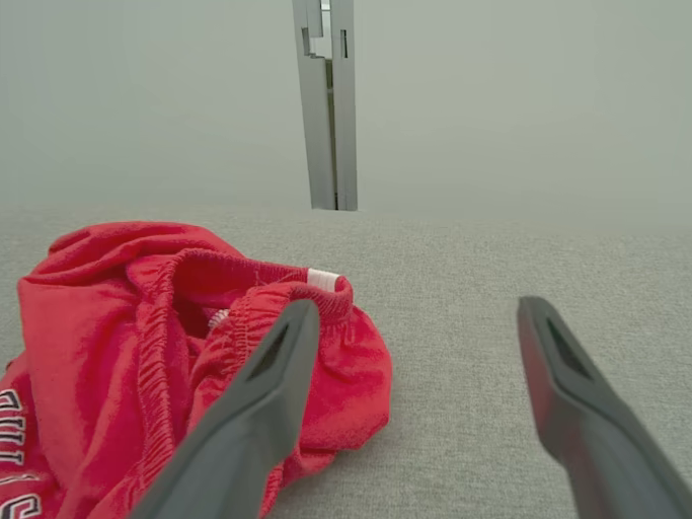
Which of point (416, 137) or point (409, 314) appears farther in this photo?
point (416, 137)

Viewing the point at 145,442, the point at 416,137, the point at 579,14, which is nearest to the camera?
the point at 145,442

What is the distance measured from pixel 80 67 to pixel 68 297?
26.51 inches

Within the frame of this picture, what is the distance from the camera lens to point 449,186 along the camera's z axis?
2.528ft

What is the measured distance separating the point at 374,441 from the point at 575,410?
0.176m

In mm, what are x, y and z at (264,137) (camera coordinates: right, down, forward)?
(-121, -185, 788)

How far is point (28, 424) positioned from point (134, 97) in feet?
2.256

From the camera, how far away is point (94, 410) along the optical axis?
0.210 meters

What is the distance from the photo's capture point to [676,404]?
0.249 m

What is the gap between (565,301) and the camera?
0.330 meters

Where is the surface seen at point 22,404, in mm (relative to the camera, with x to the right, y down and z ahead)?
(-130, 59, 212)

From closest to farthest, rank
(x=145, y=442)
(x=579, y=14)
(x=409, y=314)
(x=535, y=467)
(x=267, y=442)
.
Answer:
(x=267, y=442) → (x=145, y=442) → (x=535, y=467) → (x=409, y=314) → (x=579, y=14)

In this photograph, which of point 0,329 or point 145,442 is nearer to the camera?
point 145,442

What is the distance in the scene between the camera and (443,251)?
15.83 inches

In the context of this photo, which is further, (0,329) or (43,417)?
(0,329)

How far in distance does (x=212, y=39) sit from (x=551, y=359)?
756 mm

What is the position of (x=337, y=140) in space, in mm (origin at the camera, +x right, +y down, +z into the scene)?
(-10, -180, 774)

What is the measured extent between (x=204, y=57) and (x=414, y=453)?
68.0cm

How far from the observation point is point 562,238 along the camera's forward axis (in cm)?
42.5

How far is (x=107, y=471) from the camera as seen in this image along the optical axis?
0.622 feet

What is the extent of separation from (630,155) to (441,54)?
31.2 cm

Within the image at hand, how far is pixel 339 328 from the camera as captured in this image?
249 mm

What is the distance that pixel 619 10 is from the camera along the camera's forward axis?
61.5 cm
